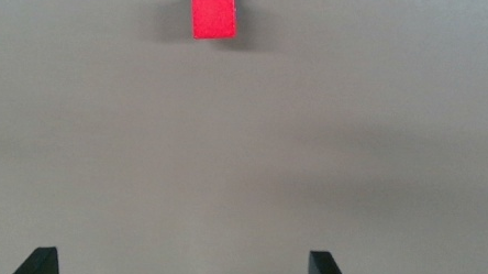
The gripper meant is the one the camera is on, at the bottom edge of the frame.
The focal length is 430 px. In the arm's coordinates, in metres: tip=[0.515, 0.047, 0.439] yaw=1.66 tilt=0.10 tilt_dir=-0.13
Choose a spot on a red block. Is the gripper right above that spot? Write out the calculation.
Red block: pixel (211, 10)
Going straight down, the gripper lands at: (211, 82)
Gap right in the image: about 0.003 m
Gap up in the image: about 0.097 m
Image right, in the arm's axes = (cos(yaw), sin(yaw)) = (cos(1.66), sin(1.66)) = (-0.089, 0.996)
Image up, in the arm's axes = (-sin(yaw), cos(yaw)) = (-0.996, -0.089)
Move = gap right * image right + gap up * image up = 0.003 * (-0.089, 0.996) + 0.097 * (-0.996, -0.089) = (-0.097, -0.006) m
New position = tip + move = (0.515, 0.047) + (-0.097, -0.006) = (0.418, 0.041) m
Length of the move = sqrt((-0.097)^2 + (-0.006)^2) = 0.097 m
Lined up (within 0.02 m)? 0.097 >= 0.02, so no
